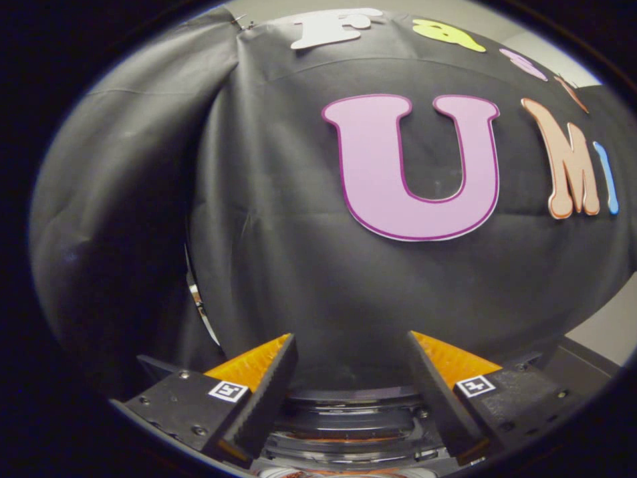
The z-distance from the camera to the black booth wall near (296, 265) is 35.8 cm.
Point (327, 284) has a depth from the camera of 35.5 cm.
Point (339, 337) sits 36.5 cm from the camera.
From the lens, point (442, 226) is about 29.7 cm away.
